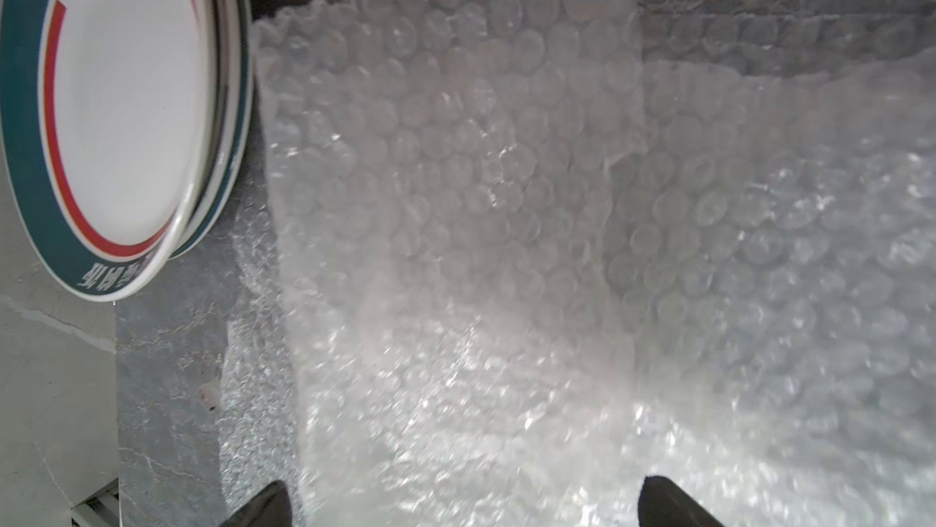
How far is the bubble wrap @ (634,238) beyond where the jaws currently end, along the gripper axis? Answer in mm. A rough figure will do. Answer: That'd be 60 millimeters.
Side offset from my fingertips to the bubble wrap? Answer in mm. A rough figure will do. Answer: It's 58 millimeters right.
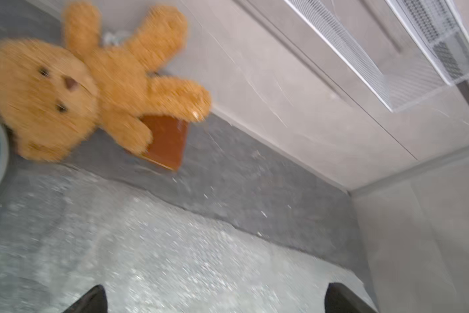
How far is the brown teddy bear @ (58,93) beyond where the jaws currently end, along the gripper axis? Answer in mm. A rough figure will do. Answer: That'd be 224 millimeters.
Side offset from my fingertips to the bubble wrap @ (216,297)? Answer in mm. A rough figure will do. Answer: It's 3 millimeters left.
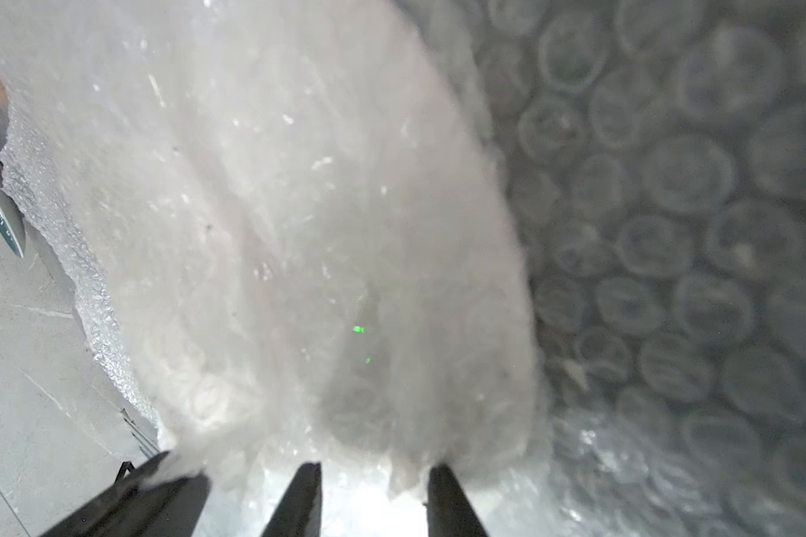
Side offset from my fingertips to the bubble wrap sheet @ (720,52)? Answer in mm. A rough figure will do. Answer: It's 38 millimeters right.
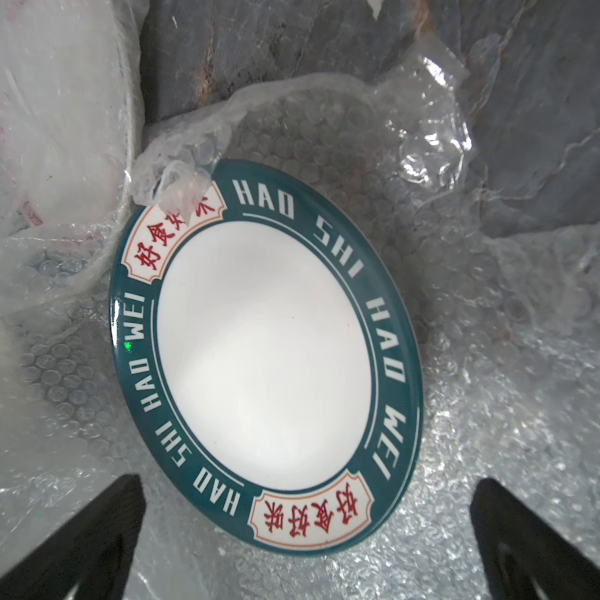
Side offset from my fingertips to the dinner plate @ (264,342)? Answer in mm. A rough figure will do. Answer: It's 31 millimeters left.
